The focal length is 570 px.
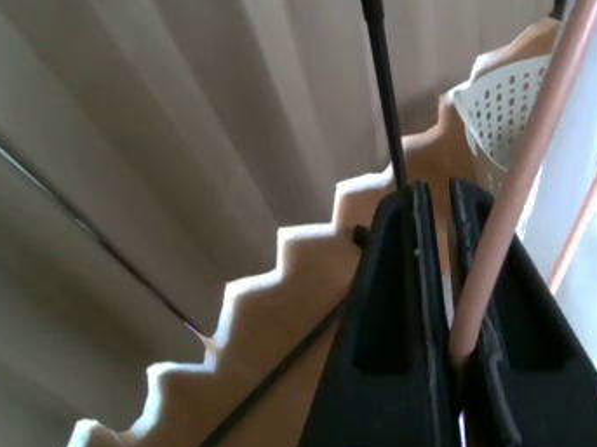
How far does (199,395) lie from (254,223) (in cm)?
38.6

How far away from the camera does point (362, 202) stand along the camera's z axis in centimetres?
140.6

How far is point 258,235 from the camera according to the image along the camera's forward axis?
123.6cm

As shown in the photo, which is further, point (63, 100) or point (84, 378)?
point (84, 378)

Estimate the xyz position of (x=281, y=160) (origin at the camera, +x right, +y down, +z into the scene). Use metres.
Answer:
(-0.029, -0.123, 1.134)

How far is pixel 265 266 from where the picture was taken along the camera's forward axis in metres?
1.32

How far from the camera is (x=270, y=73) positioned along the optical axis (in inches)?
38.58

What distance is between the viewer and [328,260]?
134.3 centimetres

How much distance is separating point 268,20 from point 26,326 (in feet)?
2.00

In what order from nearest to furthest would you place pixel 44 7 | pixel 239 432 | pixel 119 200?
pixel 44 7, pixel 119 200, pixel 239 432

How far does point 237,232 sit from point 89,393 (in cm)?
41.4

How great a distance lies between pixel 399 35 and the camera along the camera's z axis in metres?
1.14

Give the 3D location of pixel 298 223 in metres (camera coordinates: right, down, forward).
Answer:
(0.005, 0.000, 1.310)

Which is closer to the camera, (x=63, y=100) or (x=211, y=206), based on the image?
(x=63, y=100)

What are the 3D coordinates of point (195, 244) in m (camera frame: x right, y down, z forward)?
(-0.188, 0.040, 1.117)

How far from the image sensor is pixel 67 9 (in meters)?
0.72

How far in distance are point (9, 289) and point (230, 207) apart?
0.39 metres

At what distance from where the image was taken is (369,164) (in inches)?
53.45

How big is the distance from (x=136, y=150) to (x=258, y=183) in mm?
283

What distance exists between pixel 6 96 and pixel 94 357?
542 mm

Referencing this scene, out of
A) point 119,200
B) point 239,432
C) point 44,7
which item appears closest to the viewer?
point 44,7

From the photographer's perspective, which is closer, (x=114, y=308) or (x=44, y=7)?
(x=44, y=7)

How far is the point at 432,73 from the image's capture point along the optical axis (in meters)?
1.30
